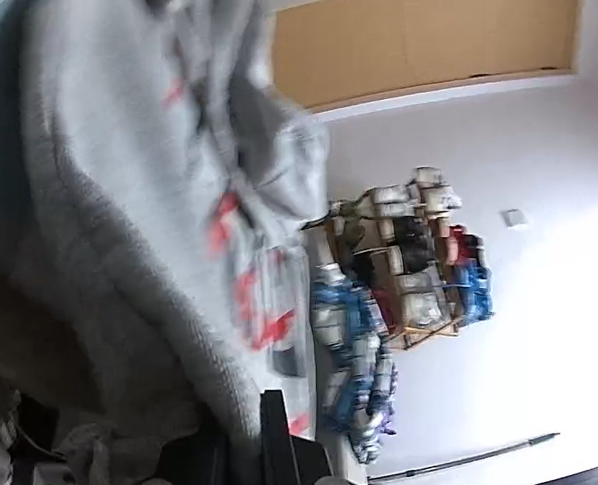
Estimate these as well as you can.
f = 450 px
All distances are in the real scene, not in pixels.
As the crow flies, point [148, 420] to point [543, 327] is 183.0 cm.
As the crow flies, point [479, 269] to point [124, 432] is 163.0 cm.
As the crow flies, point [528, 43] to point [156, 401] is 267.2 cm.
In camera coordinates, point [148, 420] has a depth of 10.5 cm.
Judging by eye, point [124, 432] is 10.5 cm from the camera.
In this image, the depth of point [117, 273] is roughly 10.2 cm.
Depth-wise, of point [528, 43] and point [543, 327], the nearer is point [543, 327].
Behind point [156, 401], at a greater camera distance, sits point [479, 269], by 146.0 cm.
